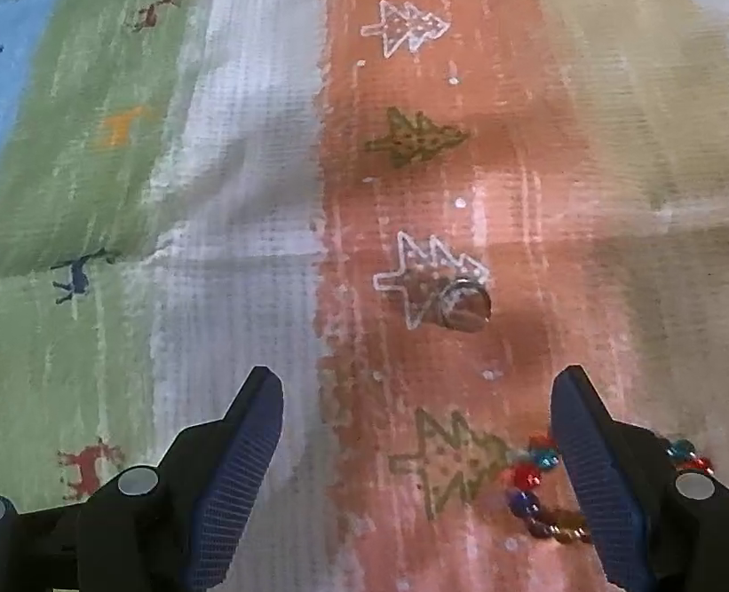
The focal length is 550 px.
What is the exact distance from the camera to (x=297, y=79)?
0.778ft

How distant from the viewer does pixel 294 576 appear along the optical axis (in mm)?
164

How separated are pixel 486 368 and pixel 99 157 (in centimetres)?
19.8

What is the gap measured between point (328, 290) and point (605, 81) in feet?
0.52

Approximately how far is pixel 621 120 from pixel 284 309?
165 mm

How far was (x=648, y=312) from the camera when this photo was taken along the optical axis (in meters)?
0.19

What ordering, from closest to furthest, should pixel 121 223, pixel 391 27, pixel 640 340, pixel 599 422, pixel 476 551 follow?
pixel 599 422 → pixel 476 551 → pixel 640 340 → pixel 121 223 → pixel 391 27

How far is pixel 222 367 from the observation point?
0.19 m

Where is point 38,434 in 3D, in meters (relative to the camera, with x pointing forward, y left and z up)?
(0.193, 0.136, -0.060)

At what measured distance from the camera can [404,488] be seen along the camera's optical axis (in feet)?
0.57

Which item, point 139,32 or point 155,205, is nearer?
point 155,205

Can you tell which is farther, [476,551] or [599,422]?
[476,551]

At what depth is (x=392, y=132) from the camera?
22.3 centimetres

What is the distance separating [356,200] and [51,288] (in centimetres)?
13.8

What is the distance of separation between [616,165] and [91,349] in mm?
228

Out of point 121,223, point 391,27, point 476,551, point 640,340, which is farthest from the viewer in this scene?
point 391,27

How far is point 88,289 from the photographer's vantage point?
20.7 centimetres

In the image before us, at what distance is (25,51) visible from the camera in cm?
27.2

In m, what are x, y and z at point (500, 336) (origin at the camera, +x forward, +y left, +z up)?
(0.192, -0.049, -0.015)

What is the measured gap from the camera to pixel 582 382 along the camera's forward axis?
108mm

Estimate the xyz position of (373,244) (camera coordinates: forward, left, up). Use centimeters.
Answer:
(20.5, -0.3, 1.9)

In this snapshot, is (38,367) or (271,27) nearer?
(38,367)
